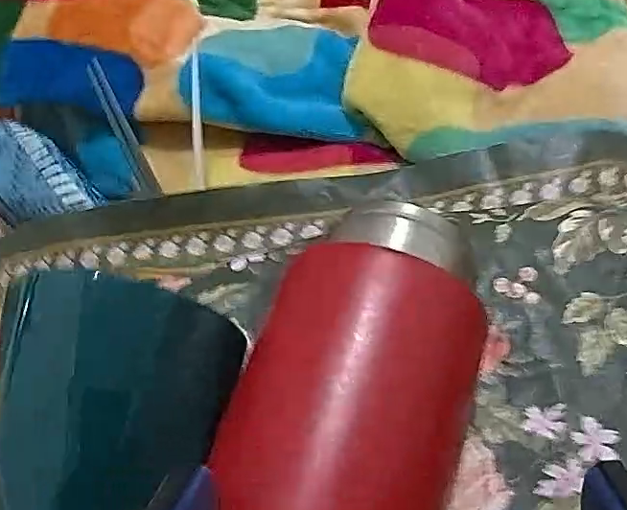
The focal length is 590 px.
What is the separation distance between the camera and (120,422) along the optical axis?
0.424 ft

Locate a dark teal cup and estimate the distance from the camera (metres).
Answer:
[93, 409], 0.128 metres

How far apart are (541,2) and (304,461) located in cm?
46.7

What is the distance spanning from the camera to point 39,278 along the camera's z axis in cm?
14.3

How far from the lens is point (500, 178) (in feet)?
1.11

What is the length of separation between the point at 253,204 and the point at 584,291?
22.3 centimetres

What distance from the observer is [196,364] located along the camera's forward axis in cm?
14.6

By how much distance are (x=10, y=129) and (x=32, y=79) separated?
0.04 metres

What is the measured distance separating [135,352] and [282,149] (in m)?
0.29

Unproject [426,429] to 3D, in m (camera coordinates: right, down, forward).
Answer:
(0.027, 0.042, 0.135)

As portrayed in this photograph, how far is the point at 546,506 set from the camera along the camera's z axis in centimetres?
15.6

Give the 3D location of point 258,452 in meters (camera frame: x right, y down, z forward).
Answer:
(-0.013, 0.044, 0.126)

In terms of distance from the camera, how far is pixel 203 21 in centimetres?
47.2

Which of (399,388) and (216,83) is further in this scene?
(216,83)

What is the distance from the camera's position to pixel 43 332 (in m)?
0.14

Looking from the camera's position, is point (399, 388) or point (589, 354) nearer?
point (399, 388)

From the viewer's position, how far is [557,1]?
450mm

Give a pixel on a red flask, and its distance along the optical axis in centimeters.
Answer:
(342,456), 12.4 centimeters
